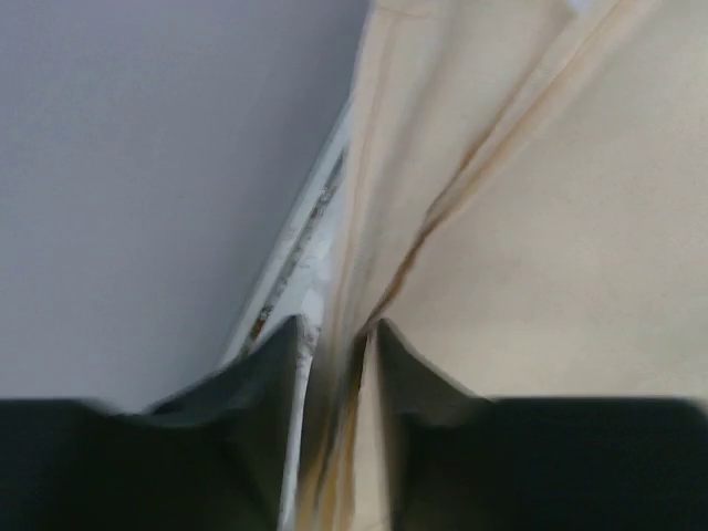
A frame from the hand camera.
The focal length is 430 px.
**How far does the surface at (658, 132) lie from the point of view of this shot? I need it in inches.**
6.6

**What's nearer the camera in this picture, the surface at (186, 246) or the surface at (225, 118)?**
surface at (225, 118)

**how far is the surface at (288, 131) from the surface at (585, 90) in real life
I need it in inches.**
6.2

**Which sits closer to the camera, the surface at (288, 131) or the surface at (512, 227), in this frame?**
surface at (512, 227)

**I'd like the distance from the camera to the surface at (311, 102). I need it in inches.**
9.8

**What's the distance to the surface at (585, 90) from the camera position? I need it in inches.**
6.7

